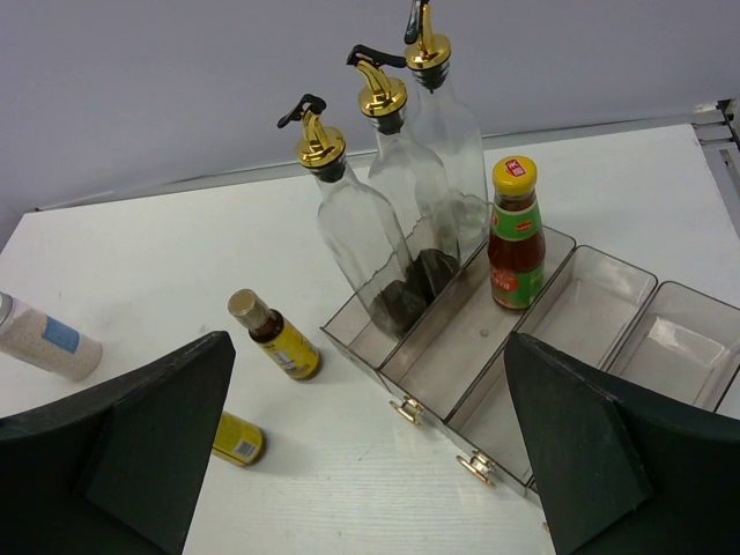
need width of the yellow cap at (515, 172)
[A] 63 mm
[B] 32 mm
B
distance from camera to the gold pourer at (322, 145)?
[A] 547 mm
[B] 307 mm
B
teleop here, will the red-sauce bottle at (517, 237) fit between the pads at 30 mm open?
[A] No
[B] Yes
A
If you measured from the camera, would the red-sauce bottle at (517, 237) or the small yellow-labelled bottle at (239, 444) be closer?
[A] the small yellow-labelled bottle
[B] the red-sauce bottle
B
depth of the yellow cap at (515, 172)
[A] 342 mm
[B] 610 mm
A
